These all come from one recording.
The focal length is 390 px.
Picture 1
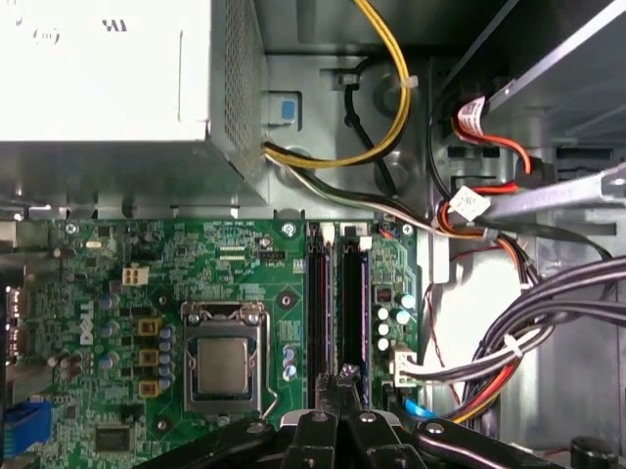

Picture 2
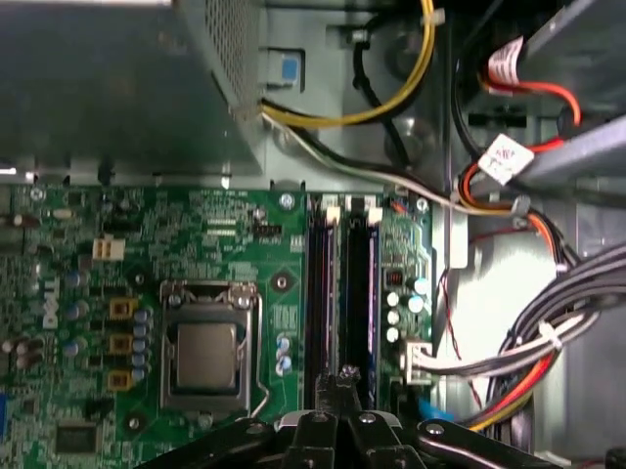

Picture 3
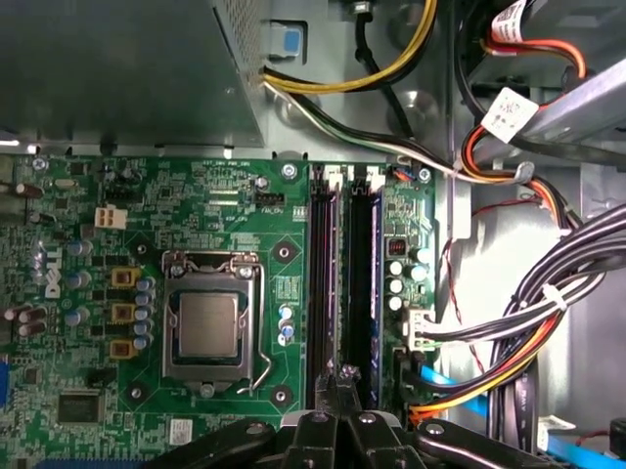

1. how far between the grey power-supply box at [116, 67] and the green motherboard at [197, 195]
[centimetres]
About 9 centimeters apart.
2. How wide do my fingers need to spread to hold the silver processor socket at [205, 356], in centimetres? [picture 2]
Just about 5 centimeters.
